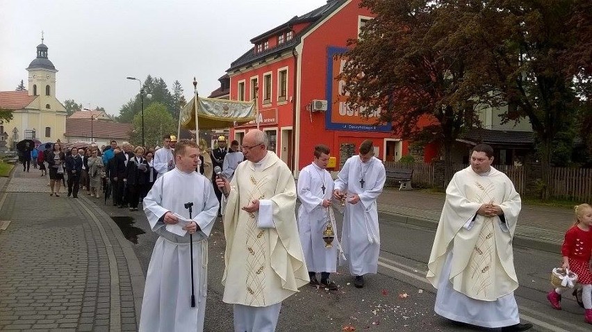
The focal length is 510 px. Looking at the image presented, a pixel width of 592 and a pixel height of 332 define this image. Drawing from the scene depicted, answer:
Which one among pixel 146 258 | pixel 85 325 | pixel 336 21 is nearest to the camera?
pixel 85 325

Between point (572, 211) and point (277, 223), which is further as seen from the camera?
point (572, 211)

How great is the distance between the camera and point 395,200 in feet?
60.4

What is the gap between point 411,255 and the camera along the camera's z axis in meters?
8.84

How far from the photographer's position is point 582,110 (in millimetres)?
18078

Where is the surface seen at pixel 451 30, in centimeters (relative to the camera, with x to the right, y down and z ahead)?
(540, -472, 1770)

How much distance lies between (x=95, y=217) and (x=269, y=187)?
9.22 m

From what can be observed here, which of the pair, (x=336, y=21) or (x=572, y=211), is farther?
(x=336, y=21)

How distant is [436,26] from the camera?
1800 cm

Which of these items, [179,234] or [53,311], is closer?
[179,234]

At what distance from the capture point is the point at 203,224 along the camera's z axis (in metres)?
4.19

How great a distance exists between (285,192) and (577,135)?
26.8 m

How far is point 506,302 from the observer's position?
5.07 m

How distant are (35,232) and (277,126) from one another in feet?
76.8

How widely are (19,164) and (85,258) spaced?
138ft

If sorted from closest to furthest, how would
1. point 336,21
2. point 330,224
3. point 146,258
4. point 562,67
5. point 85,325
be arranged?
point 85,325 → point 330,224 → point 146,258 → point 562,67 → point 336,21

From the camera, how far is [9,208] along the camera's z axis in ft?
43.7

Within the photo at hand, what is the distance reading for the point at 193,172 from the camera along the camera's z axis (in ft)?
14.2

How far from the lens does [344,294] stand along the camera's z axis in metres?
6.31

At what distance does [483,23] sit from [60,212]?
14324 millimetres

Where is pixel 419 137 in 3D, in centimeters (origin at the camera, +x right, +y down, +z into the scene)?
(575, -131, 2375)

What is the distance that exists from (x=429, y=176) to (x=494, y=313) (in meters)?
19.8

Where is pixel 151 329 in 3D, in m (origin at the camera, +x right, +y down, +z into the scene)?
(-1.18, 1.33, 4.15)
